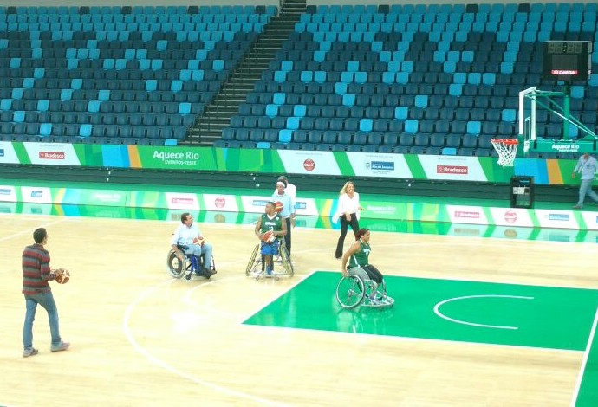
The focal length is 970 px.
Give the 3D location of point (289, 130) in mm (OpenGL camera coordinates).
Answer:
(-322, 2364, -31203)

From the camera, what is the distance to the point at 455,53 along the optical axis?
106 feet

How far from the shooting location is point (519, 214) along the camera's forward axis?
25875 mm

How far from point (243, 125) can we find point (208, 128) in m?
1.35

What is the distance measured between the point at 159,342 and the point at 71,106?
2172 centimetres

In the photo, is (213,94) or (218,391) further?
(213,94)

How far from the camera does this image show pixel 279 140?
31078 millimetres

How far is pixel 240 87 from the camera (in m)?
34.4

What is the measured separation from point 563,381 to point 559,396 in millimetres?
652

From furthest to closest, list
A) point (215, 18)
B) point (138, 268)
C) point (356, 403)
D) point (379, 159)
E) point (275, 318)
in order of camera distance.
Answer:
point (215, 18) → point (379, 159) → point (138, 268) → point (275, 318) → point (356, 403)

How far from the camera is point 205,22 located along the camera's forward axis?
1458 inches

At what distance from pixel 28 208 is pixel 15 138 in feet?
18.4

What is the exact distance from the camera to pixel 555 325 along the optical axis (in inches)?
622

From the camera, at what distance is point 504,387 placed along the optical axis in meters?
12.5

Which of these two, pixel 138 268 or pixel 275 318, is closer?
pixel 275 318

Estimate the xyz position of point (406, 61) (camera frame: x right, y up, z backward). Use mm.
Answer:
(3609, 4778, -32594)

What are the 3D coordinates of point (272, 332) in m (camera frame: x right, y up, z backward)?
(-0.41, -2.02, -15.10)

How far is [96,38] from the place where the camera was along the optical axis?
37.4 meters

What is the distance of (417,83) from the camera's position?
31797 mm

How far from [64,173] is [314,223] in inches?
426

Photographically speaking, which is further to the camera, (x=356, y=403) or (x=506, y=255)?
(x=506, y=255)

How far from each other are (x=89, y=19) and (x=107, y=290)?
23056 millimetres

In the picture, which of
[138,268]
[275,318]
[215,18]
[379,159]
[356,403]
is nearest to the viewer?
[356,403]
